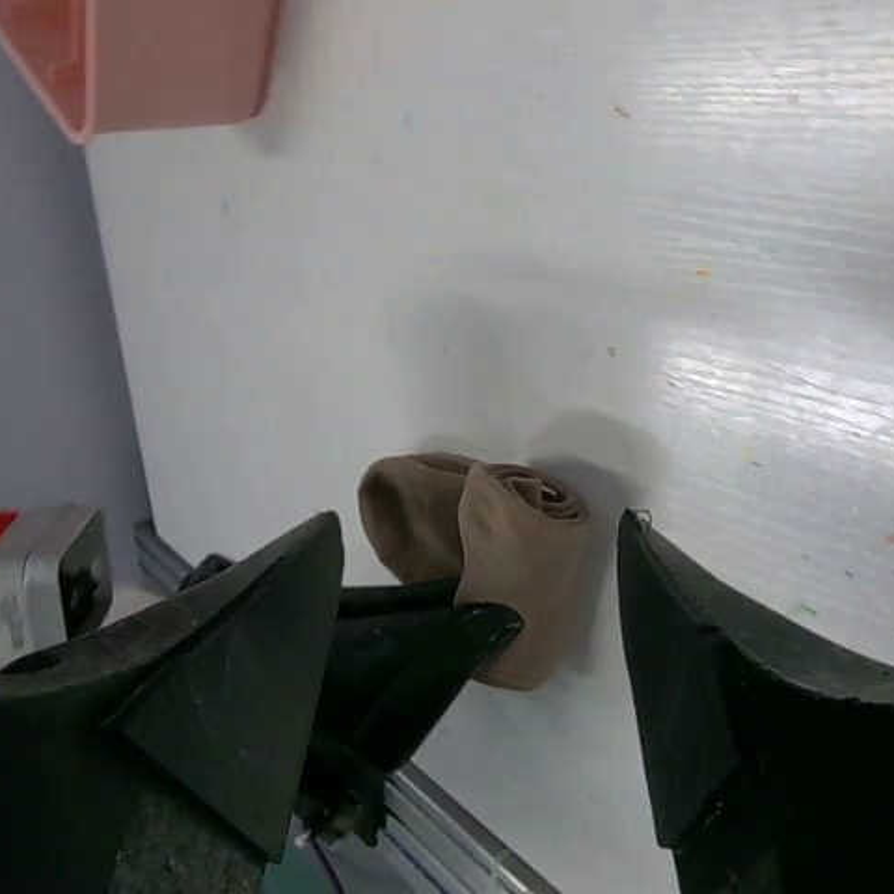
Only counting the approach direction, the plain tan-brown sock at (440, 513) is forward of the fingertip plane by 97 millimetres.
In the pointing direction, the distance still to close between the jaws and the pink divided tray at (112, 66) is 222 millimetres.
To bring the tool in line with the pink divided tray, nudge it left.
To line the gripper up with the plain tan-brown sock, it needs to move 22 millimetres left.
